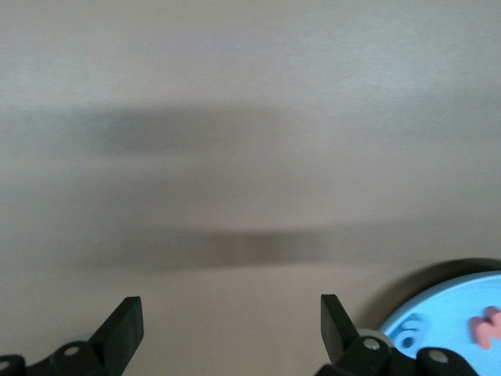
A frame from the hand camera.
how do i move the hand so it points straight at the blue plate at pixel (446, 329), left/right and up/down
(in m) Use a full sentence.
To aim the arm at the blue plate at pixel (446, 329), jog it 0.17 metres to the right and 0.06 metres down.
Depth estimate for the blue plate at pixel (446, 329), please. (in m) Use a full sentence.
From the viewpoint of this photo, the blue plate at pixel (446, 329) is 0.24 metres away.
